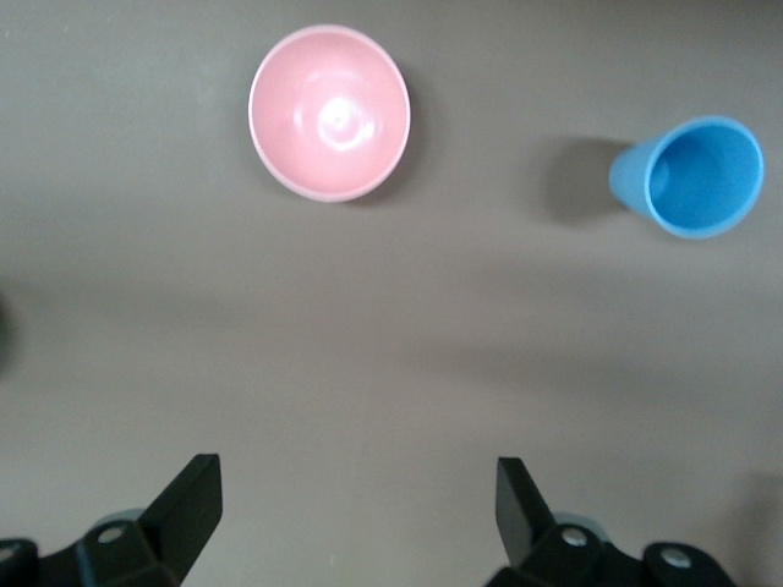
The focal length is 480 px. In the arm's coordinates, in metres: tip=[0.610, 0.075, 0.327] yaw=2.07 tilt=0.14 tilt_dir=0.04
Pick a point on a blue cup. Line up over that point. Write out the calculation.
Blue cup: at (690, 176)
Spot straight below the gripper: (400, 277)
Gap right in the image ≈ 0.258 m
Gap up in the image ≈ 0.096 m
Image right, in the arm's axes = (cos(yaw), sin(yaw)) = (cos(2.07), sin(2.07)) = (-0.479, 0.878)
Image up, in the arm's axes = (-sin(yaw), cos(yaw)) = (-0.878, -0.479)
Move = gap right × image right + gap up × image up = 0.258 × (-0.479, 0.878) + 0.096 × (-0.878, -0.479) = (-0.208, 0.181) m
Target = tip + move = (0.610, 0.075) + (-0.208, 0.181) = (0.402, 0.256) m
Distance to move = √((-0.208)² + 0.181²) = 0.276 m
Lined up before the move (within 0.02 m)? 0.276 ≥ 0.02, so no
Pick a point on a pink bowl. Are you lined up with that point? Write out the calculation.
Pink bowl: at (329, 113)
Spot straight below the gripper: (400, 277)
Gap right in the image ≈ -0.061 m
Gap up in the image ≈ 0.157 m
Image right, in the arm's axes = (cos(yaw), sin(yaw)) = (cos(2.07), sin(2.07)) = (-0.479, 0.878)
Image up, in the arm's axes = (-sin(yaw), cos(yaw)) = (-0.878, -0.479)
Move = gap right × image right + gap up × image up = -0.061 × (-0.479, 0.878) + 0.157 × (-0.878, -0.479) = (-0.109, -0.129) m
Target = tip + move = (0.610, 0.075) + (-0.109, -0.129) = (0.501, -0.054) m
Distance to move = √((-0.109)² + (-0.129)²) = 0.169 m
Lined up (within 0.02 m)? 0.169 ≥ 0.02, so no
